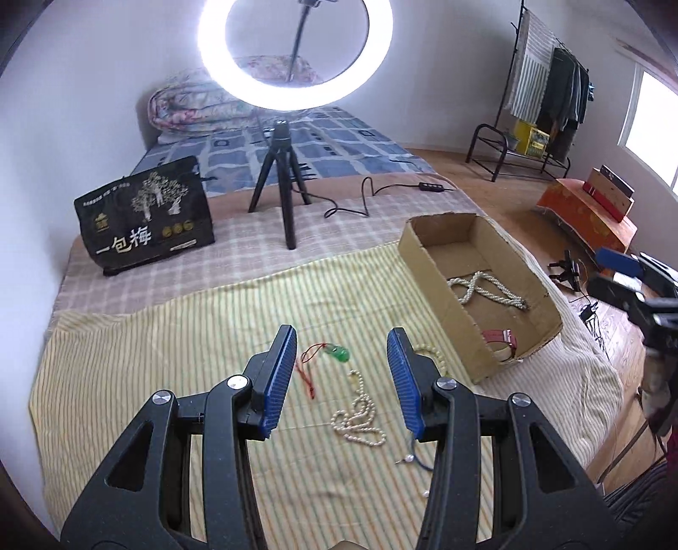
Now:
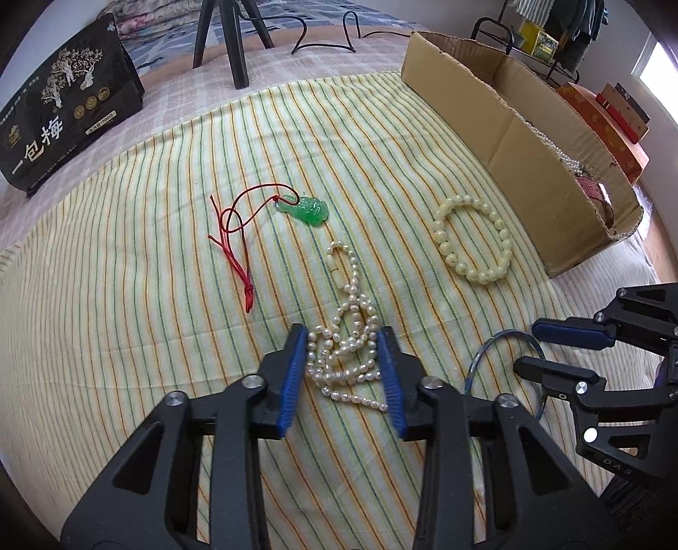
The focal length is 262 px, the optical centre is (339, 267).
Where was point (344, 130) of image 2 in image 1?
[359, 301]
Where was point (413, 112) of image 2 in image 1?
[401, 283]
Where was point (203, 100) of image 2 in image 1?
[267, 256]
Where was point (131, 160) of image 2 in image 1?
[223, 296]
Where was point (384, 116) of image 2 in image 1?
[383, 289]
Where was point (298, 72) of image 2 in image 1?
[330, 242]
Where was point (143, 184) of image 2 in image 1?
[237, 318]
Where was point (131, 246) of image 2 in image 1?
[236, 357]
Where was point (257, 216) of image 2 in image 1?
[314, 355]
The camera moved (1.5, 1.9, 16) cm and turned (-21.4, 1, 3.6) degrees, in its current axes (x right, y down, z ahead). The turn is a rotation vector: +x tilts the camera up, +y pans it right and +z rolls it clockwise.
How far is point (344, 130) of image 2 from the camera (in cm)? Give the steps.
In image 1: (359, 301)
Lens distortion: too large to triangulate
Estimated depth ~ 17.8 cm
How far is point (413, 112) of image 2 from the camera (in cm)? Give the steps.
In image 1: (401, 283)
Lens distortion: too large to triangulate
Estimated depth ~ 19.5 cm
